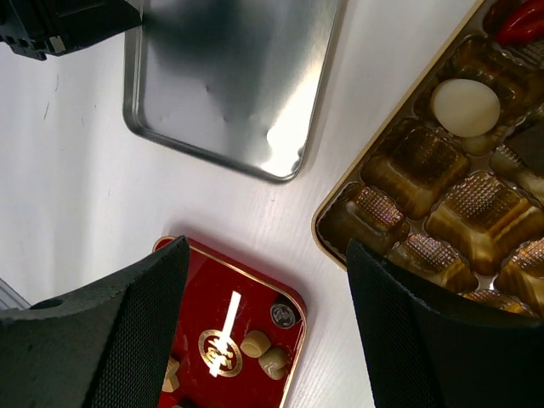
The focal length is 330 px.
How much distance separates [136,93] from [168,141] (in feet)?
0.181

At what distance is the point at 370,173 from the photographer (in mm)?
185

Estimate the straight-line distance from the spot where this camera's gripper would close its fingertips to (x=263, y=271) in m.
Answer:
0.150

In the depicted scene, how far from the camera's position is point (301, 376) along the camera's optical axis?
0.304 meters

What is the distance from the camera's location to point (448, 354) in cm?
6.2

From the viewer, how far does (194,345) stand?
0.358 metres

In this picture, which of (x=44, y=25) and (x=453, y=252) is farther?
(x=44, y=25)

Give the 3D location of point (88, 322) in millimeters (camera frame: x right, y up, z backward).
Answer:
(-37, -24, -66)

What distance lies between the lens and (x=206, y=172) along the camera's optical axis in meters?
0.294

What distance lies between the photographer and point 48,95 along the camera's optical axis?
0.368 metres

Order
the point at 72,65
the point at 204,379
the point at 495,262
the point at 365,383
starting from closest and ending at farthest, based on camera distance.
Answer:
1. the point at 495,262
2. the point at 365,383
3. the point at 72,65
4. the point at 204,379

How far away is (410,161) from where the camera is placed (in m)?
0.183

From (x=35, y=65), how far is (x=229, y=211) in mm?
286

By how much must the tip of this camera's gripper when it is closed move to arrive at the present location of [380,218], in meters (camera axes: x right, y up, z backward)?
(0.070, 0.009, -0.060)

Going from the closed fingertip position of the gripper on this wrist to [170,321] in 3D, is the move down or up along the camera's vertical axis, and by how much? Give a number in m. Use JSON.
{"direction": "down", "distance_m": 0.024}

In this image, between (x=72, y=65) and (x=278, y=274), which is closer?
(x=278, y=274)

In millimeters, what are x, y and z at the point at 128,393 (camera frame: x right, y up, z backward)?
(-38, -49, -86)

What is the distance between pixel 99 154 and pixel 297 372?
0.978 ft

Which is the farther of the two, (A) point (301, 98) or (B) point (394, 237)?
(A) point (301, 98)

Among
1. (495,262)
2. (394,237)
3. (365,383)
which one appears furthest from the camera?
(365,383)

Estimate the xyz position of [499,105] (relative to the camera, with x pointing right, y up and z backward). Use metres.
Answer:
(0.105, 0.046, -0.153)

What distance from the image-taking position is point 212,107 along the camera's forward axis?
27.3cm

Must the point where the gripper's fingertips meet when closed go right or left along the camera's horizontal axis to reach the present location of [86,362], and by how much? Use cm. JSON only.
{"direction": "left", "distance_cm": 3.5}

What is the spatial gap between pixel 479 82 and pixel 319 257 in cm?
16.0

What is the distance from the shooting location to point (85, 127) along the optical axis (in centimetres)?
35.3

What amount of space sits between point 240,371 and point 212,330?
5.0 centimetres

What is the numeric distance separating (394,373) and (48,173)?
0.451 metres
